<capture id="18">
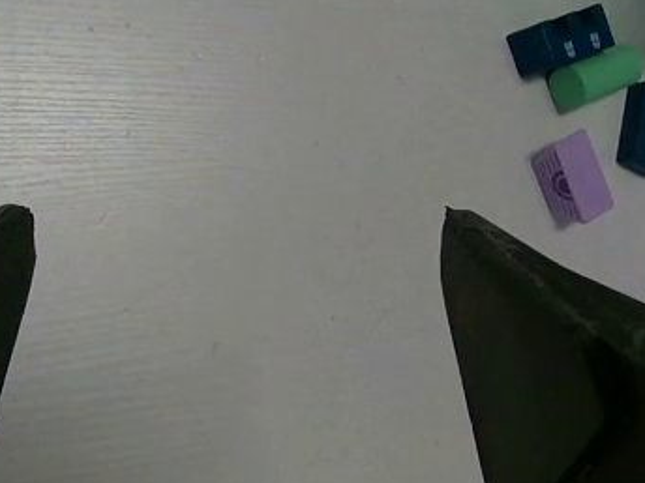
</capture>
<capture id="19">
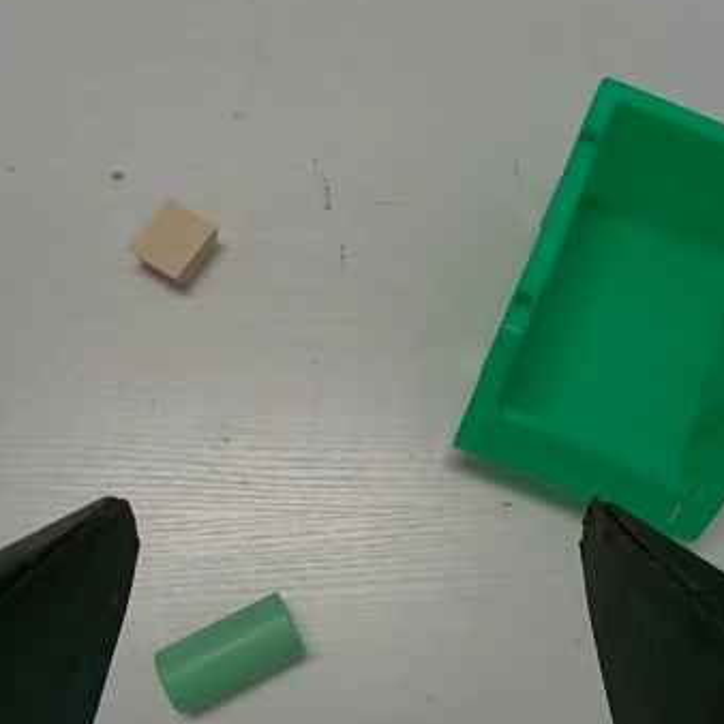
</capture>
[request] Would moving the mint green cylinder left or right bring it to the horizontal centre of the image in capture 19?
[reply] right
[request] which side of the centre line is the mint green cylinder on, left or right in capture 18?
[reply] right
